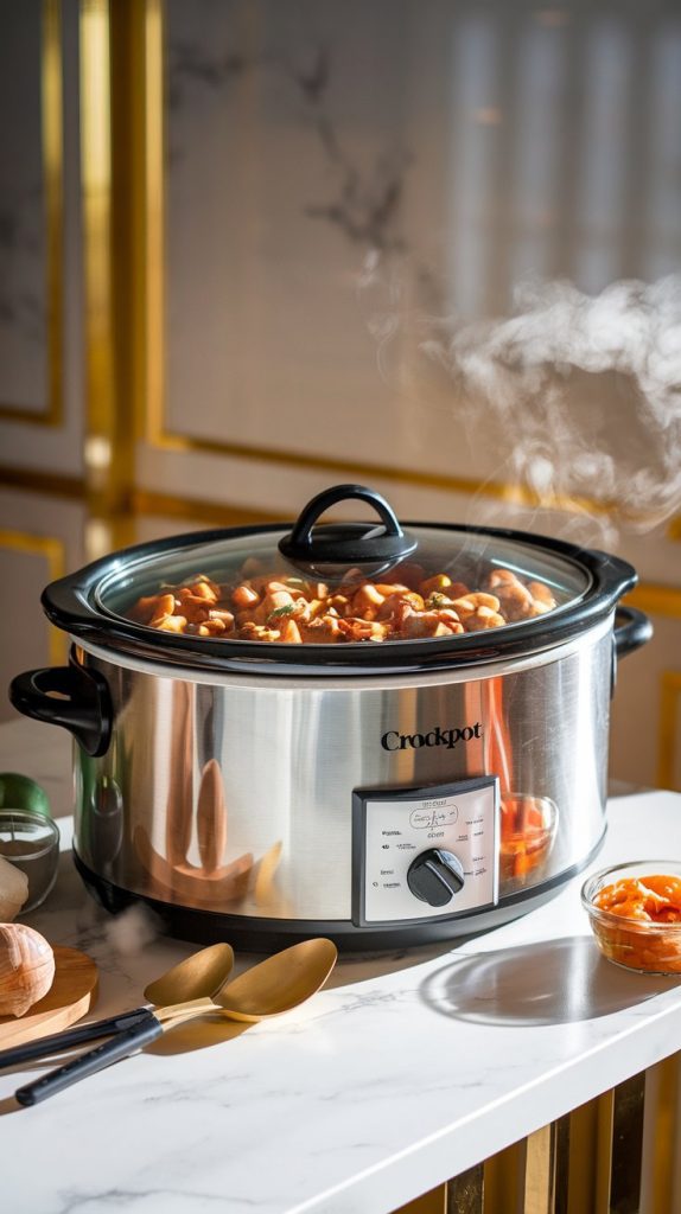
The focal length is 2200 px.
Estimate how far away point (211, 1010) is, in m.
1.334
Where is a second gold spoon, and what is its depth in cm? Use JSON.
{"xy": [228, 1002], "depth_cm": 134.1}
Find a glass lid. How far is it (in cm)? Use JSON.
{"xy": [339, 580], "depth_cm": 147.7}
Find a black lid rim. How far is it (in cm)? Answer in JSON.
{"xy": [348, 657], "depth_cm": 133.3}
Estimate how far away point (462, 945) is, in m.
1.441
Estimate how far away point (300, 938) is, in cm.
139.4
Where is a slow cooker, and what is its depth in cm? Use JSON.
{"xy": [335, 723], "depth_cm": 135.3}
